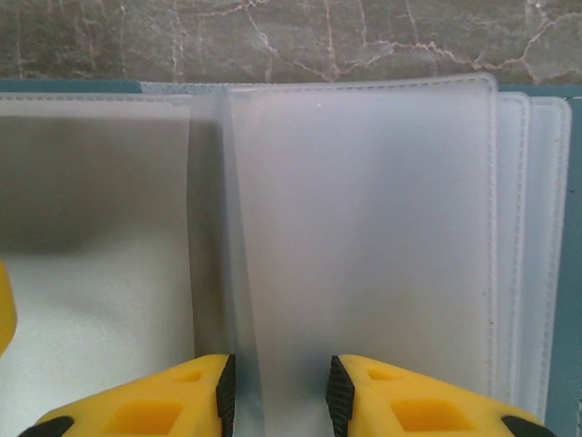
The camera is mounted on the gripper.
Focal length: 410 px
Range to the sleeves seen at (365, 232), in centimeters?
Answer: 9 centimeters
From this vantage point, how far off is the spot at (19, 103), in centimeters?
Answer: 9 centimeters
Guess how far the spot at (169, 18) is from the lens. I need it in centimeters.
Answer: 9 centimeters
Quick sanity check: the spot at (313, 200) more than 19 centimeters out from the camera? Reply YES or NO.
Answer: NO
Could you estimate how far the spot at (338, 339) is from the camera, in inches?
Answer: 3 inches
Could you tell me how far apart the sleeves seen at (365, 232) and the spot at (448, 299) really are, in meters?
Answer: 0.02 meters
